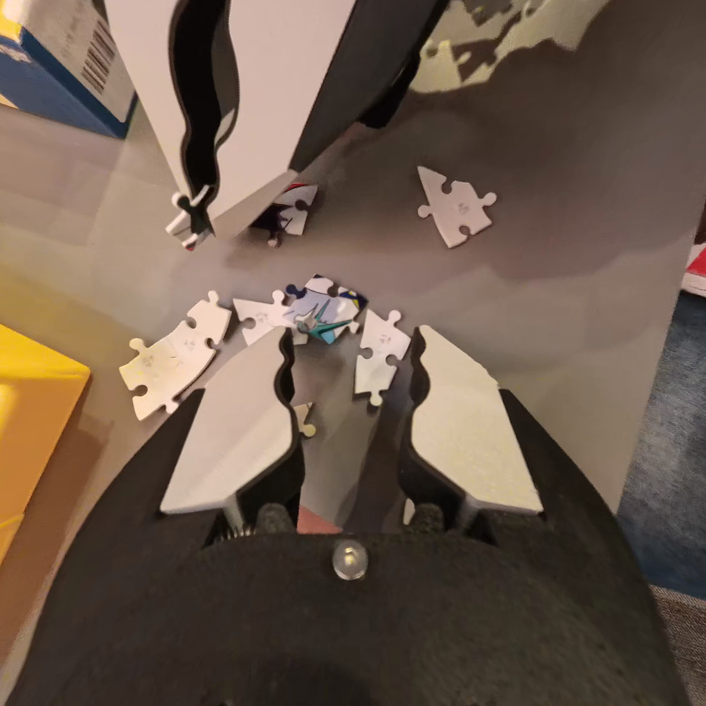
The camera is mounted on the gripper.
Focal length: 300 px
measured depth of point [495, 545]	5 cm.
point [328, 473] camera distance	15 cm.
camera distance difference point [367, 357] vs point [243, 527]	8 cm.
